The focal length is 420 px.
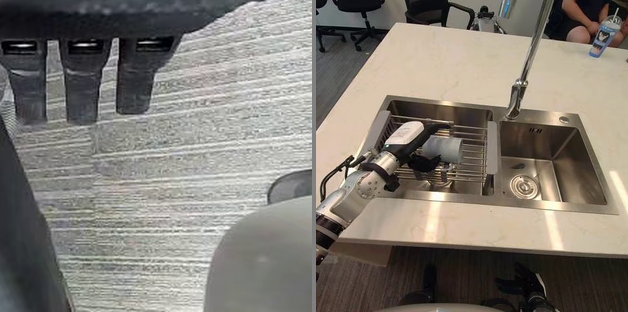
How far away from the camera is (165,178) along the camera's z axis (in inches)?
25.33

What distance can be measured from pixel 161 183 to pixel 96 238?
0.435ft

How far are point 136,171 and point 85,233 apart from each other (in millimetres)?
125

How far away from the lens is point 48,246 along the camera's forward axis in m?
0.077

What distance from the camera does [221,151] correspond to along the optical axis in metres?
0.638

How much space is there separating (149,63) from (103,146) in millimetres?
530

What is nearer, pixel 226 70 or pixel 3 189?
pixel 3 189

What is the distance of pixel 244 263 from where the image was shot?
0.472 ft

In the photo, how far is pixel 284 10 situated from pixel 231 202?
0.898ft

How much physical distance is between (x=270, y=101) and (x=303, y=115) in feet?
0.143

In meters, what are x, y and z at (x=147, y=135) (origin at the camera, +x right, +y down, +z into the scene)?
(-0.015, -0.031, 0.653)

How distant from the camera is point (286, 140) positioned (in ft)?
2.055

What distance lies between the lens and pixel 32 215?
71mm

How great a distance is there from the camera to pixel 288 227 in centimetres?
11.7

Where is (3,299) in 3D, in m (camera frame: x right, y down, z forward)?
(-0.023, 0.022, 0.060)

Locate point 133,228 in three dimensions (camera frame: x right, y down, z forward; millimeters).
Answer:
(-35, 110, 644)

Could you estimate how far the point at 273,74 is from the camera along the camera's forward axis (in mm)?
635

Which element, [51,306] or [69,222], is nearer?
[51,306]

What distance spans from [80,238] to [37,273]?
1.983ft

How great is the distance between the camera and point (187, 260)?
2.070 ft
